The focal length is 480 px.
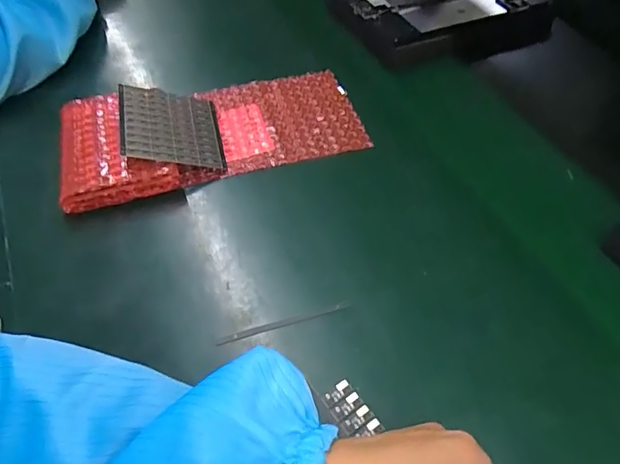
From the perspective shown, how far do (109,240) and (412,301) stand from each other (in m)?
0.246

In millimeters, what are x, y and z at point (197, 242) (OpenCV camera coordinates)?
(-89, 9, 378)

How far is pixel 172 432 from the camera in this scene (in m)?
0.208

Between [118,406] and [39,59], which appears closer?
[118,406]

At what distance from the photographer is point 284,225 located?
1.280 feet

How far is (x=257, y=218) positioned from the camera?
1.291ft

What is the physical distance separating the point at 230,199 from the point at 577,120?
99.2cm

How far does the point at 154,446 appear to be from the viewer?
0.679ft

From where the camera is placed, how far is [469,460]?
22.5cm

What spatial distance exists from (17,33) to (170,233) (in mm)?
268

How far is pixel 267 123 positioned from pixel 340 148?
0.249 ft

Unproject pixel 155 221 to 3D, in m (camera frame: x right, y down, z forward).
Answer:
(-0.131, -0.009, 0.406)

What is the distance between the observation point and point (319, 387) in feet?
1.019

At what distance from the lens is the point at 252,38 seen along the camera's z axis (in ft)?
2.226

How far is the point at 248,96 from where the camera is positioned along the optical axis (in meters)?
0.484

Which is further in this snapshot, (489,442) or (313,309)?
(313,309)

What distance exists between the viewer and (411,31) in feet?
1.739

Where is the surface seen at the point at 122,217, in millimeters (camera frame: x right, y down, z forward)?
(-163, -13, 416)

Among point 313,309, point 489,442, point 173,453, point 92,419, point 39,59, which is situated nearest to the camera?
point 173,453

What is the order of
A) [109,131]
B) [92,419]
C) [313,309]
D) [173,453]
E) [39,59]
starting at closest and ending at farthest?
[173,453], [92,419], [313,309], [109,131], [39,59]

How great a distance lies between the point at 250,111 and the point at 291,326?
0.768 ft

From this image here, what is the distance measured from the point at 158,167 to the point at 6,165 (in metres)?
0.158

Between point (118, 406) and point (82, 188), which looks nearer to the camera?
point (118, 406)
